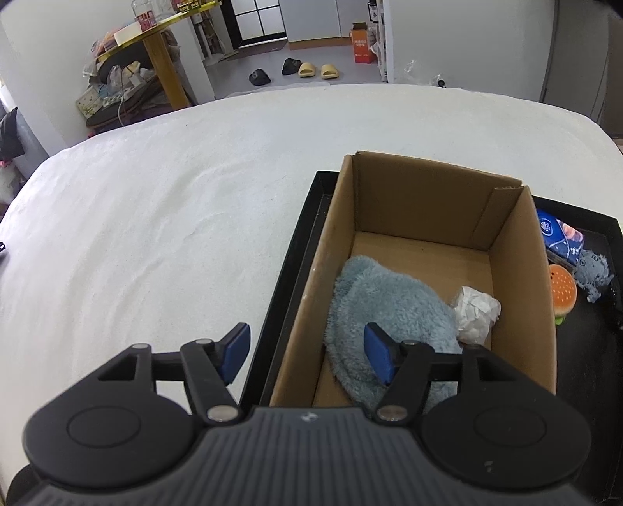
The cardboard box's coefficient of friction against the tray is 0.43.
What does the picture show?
A two-fingered gripper is over an open cardboard box holding a fluffy blue cloth and a crumpled white item, on a black tray on a white-covered surface, with a room behind.
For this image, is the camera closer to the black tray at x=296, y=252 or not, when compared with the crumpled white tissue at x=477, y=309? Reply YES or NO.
NO
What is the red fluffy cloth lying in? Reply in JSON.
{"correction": "the fluffy cloth is greyish blue, not red", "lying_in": "an open cardboard box"}
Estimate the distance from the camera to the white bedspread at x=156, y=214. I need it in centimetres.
~40.4 cm
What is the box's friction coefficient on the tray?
It is 0.43.
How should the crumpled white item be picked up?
Pinch it lightly from above so it doesn't tear or get squashed further.
